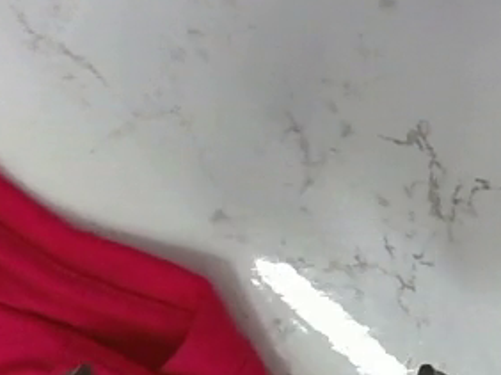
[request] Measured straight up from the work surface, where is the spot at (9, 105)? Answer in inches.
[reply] Roughly 0 in.
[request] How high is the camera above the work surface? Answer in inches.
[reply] Roughly 7 in.
